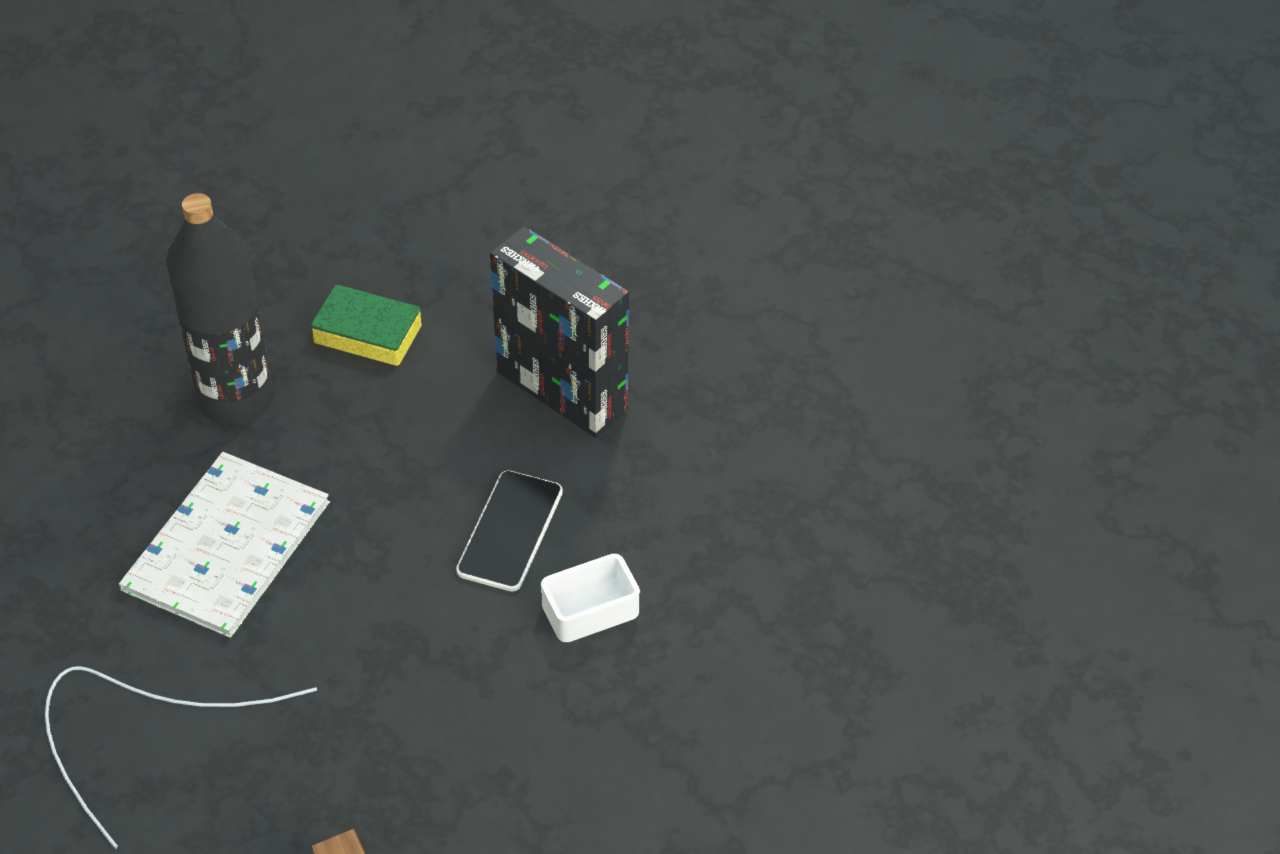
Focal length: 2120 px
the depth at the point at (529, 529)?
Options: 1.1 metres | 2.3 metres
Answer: 2.3 metres
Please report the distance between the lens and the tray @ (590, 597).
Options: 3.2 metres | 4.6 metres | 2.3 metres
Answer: 2.3 metres
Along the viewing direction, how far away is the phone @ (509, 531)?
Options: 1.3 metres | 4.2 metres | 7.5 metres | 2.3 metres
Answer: 2.3 metres
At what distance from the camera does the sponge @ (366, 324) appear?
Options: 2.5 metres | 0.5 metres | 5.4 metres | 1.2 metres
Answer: 2.5 metres
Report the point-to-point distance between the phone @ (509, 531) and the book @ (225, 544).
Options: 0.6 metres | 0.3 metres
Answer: 0.3 metres
